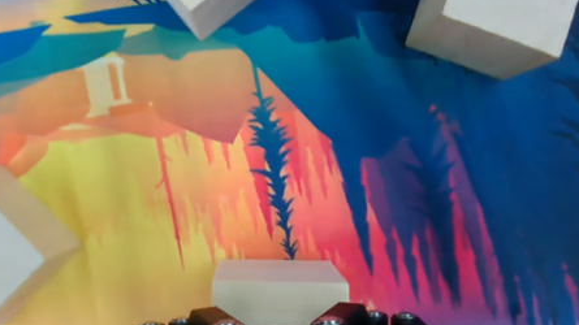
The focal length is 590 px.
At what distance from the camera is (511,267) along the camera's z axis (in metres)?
0.328

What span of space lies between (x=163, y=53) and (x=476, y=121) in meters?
0.177

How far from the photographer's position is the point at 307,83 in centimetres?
32.3

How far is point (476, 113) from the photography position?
0.329 m

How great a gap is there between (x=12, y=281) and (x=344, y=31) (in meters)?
0.206

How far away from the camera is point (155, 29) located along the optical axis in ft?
1.041

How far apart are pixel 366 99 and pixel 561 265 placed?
14.3 cm

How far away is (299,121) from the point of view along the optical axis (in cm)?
32.2

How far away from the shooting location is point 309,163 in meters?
0.322

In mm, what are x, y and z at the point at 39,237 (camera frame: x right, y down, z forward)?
(-113, 34, 265)

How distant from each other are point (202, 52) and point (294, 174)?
83 mm

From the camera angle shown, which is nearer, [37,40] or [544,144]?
[37,40]

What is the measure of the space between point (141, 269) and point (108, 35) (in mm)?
127

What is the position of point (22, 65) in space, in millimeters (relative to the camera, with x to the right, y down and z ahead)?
(-141, -51, 311)

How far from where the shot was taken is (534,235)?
32.9 centimetres

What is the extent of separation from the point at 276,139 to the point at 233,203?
0.042 meters

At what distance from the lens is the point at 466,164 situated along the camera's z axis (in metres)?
0.328

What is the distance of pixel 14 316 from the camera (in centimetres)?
30.7

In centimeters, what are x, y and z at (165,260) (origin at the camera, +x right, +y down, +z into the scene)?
(-6.6, 5.3, 31.4)
